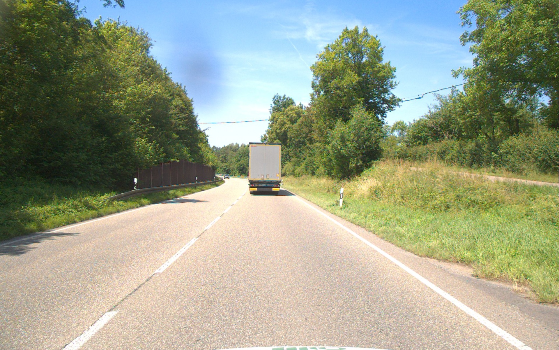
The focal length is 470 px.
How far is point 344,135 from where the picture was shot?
42.3 meters

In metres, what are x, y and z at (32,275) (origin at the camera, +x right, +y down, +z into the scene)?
(-3.80, 1.48, 7.09)

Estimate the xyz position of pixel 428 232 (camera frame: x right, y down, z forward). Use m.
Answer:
(3.34, 1.32, 10.90)

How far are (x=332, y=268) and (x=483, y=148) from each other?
28.9 metres

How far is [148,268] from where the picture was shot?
25.0 ft

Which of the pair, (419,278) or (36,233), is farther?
(36,233)

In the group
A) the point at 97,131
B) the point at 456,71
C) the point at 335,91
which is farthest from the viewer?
the point at 335,91

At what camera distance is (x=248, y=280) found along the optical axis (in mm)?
6871

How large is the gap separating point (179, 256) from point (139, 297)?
117 inches

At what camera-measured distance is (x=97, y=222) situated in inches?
604

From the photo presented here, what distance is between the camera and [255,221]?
1576 centimetres

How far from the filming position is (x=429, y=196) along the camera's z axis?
60.9 ft

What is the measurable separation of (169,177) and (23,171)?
21.5 meters

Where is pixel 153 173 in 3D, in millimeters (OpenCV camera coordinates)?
(-10121, 87, 36475)

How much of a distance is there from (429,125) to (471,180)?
32833 mm

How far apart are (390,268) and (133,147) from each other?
26.3 meters

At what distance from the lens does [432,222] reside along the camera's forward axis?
1167 cm

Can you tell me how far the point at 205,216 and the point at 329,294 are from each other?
1186 centimetres

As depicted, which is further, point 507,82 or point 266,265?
point 507,82

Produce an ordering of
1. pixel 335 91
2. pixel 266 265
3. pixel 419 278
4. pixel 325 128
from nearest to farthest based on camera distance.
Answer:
1. pixel 419 278
2. pixel 266 265
3. pixel 335 91
4. pixel 325 128

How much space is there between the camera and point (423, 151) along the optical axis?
162ft

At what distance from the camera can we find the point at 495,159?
31261 mm

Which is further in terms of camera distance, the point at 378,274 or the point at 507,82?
the point at 507,82
